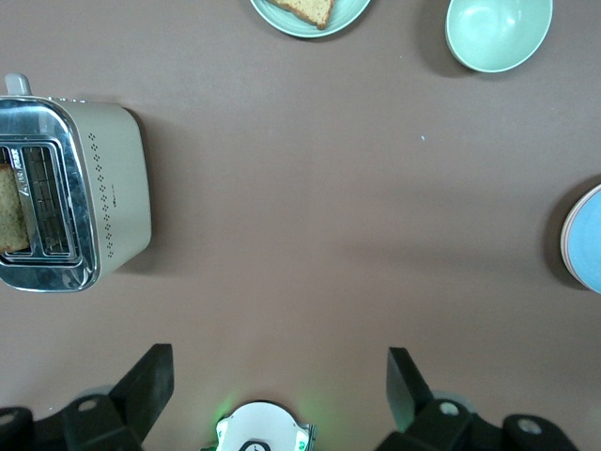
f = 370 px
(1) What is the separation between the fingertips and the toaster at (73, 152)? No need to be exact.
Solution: 42 cm
